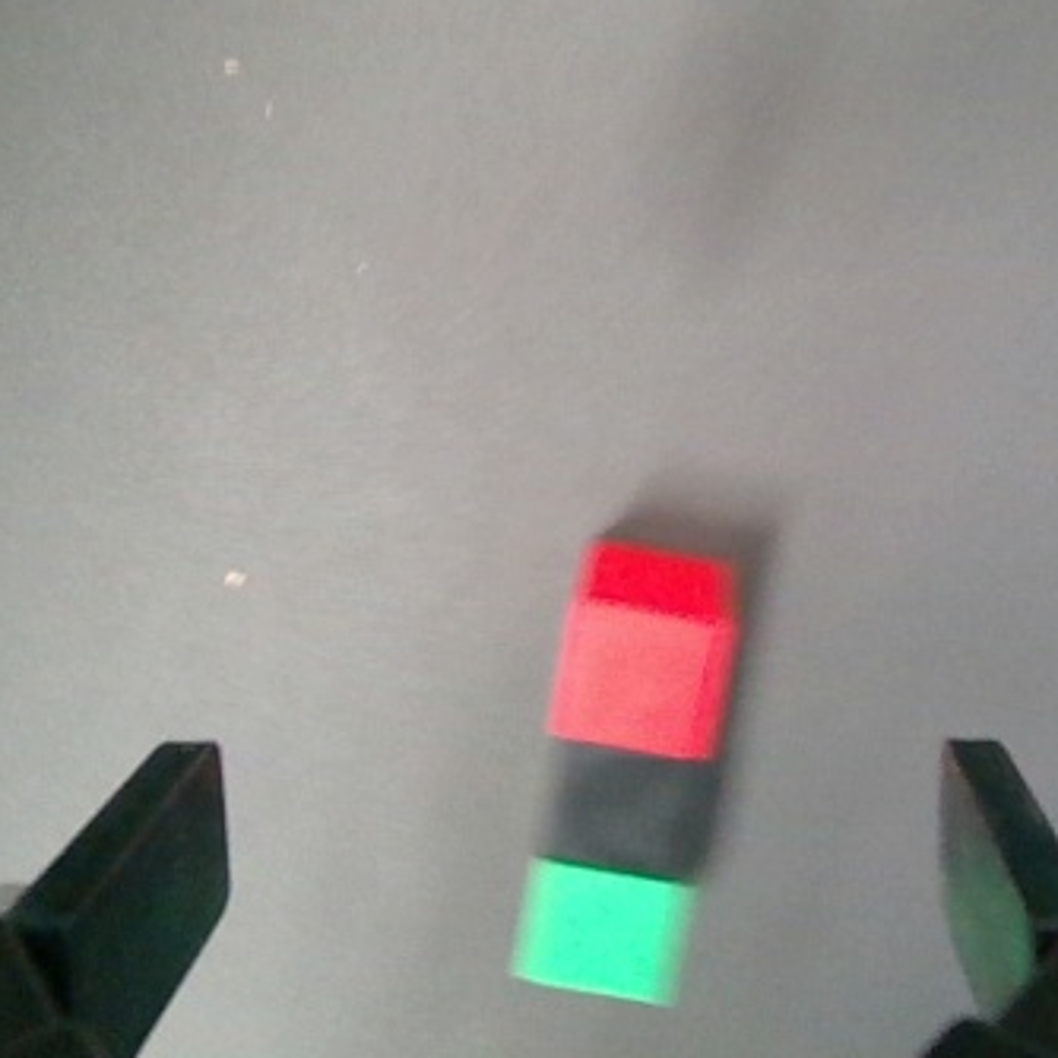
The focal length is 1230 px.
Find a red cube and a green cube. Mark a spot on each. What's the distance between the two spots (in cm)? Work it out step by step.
Red cube: at (647, 650), depth ≈ 28.4 cm
Green cube: at (600, 932), depth ≈ 30.3 cm
Offset across the image ≈ 7.6 cm
Depth offset = 30.3 - 28.4 = 1.9 cm
Distance = √(offset across the image² + depth offset²) = √(7.6² + 1.9²) = 7.8 cm
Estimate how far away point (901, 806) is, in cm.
32.1
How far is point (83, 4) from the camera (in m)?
0.286
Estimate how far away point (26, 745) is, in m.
0.326
